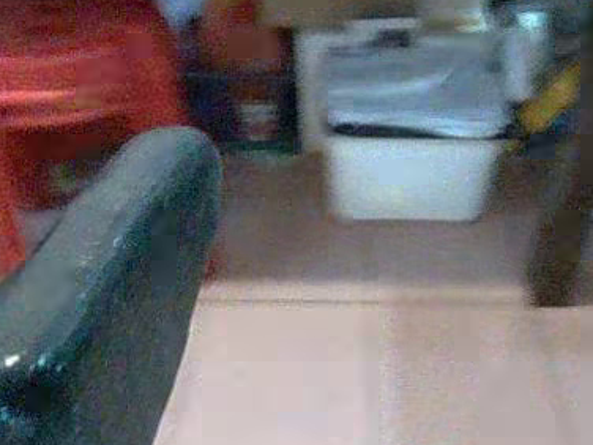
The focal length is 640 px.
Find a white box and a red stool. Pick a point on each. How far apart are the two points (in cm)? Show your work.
White box: at (372, 174), depth ≈ 108.5 cm
Red stool: at (60, 62), depth ≈ 80.6 cm
Offset across the image ≈ 42.1 cm
Depth offset = 108.5 − 80.6 = 27.9 cm
Distance = √(offset across the image² + depth offset²) = √(42.1² + 27.9²) = 50.5 cm
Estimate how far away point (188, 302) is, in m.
0.090
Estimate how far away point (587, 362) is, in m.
0.943
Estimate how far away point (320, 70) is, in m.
1.107
